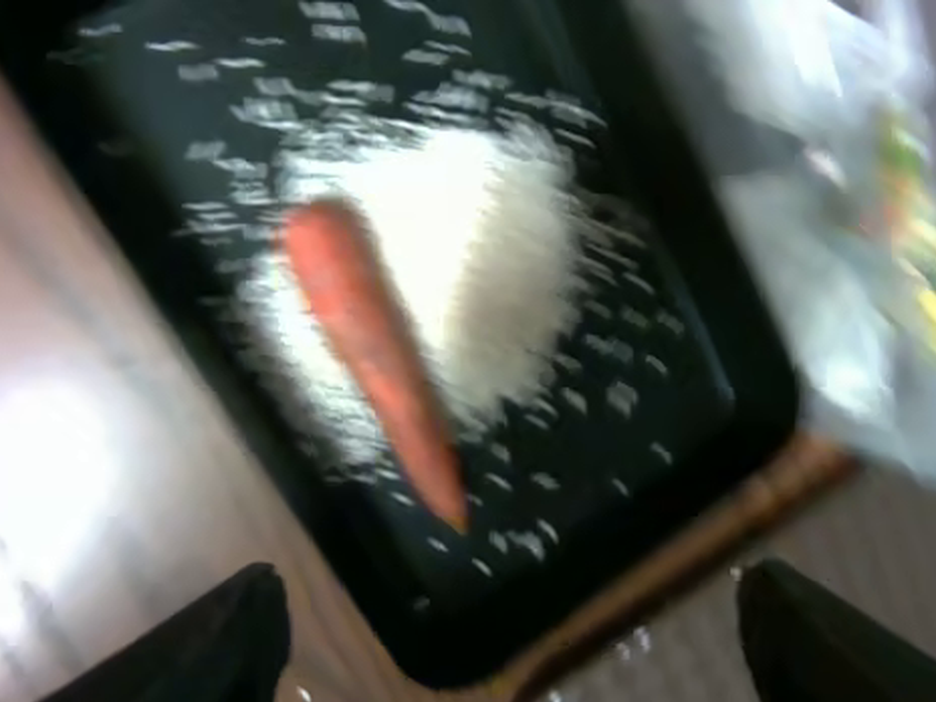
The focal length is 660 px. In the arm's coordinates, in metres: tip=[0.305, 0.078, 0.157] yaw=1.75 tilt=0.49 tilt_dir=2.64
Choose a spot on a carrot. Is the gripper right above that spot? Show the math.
Carrot: at (372, 354)
Going straight down, the gripper lands at: (372, 423)
Offset right in the picture ≈ -0.001 m
Offset up in the picture ≈ 0.026 m
Picture right, in the arm's axes = (cos(yaw), sin(yaw)) = (cos(1.75), sin(1.75)) = (-0.178, 0.984)
Picture up, in the arm's axes = (-sin(yaw), cos(yaw)) = (-0.984, -0.178)
Move = offset right * picture right + offset up * picture up = -0.001 * (-0.178, 0.984) + 0.026 * (-0.984, -0.178) = (-0.025, -0.006) m
New position = tip + move = (0.305, 0.078) + (-0.025, -0.006) = (0.280, 0.072) m
Length of the move = sqrt((-0.025)^2 + (-0.006)^2) = 0.026 m
Lined up (within 0.02 m)? 0.026 >= 0.02, so no
